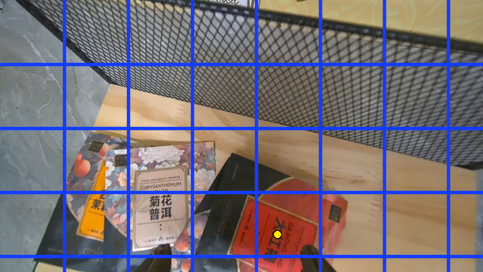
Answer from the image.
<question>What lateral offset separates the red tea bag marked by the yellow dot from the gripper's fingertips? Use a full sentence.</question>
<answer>I need to move sideways to line up with the red tea bag marked by the yellow dot, and the move is 29 millimeters right.</answer>
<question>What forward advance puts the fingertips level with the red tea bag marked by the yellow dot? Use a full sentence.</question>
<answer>The along-axis distance from the fingertips to the red tea bag marked by the yellow dot works out to 25 millimeters.</answer>
